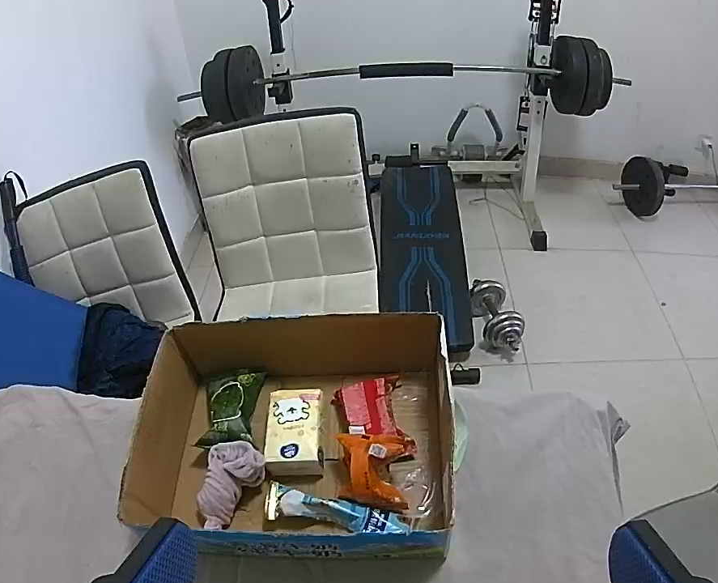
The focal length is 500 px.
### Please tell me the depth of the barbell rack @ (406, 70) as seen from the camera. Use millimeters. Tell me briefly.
The barbell rack @ (406, 70) has a depth from the camera of 1689 millimeters.

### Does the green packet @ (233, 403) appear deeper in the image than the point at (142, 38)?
No

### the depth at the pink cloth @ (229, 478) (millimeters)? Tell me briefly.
The distance from the camera to the pink cloth @ (229, 478) is 487 millimeters.

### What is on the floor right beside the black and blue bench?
A silver dumbbell

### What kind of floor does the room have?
The room has a pale tiled floor.

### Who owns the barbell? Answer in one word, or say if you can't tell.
Unknown

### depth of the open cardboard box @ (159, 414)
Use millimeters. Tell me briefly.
The open cardboard box @ (159, 414) has a depth from the camera of 534 millimeters.

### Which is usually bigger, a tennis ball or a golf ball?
A tennis ball

